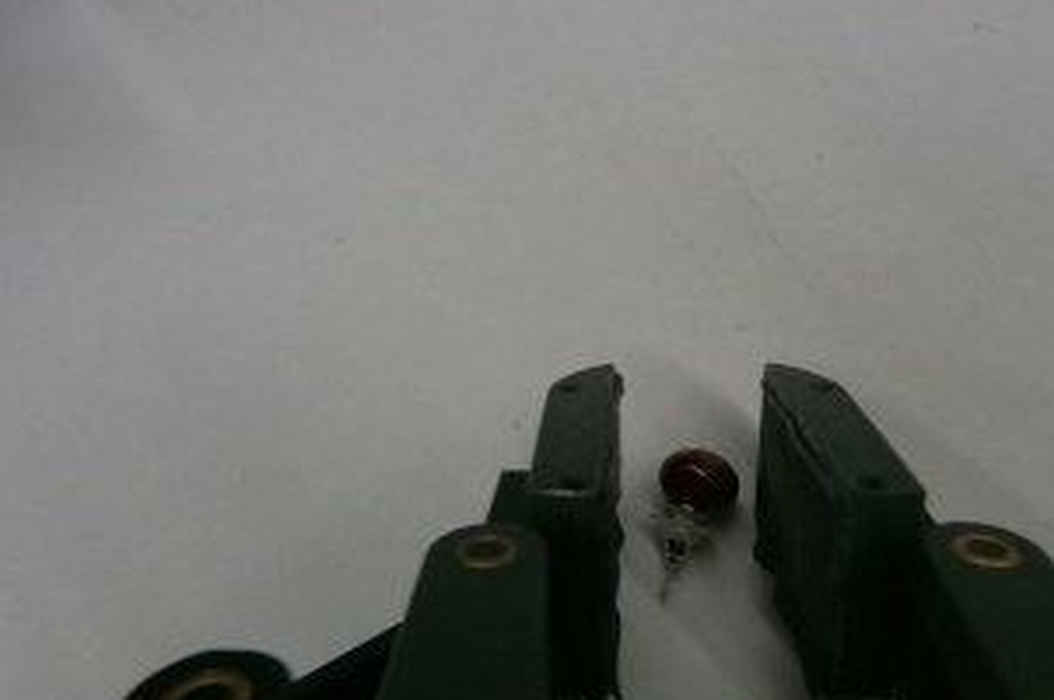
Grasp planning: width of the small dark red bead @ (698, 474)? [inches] 0.4 inches
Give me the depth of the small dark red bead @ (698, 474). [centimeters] 10.4 centimeters
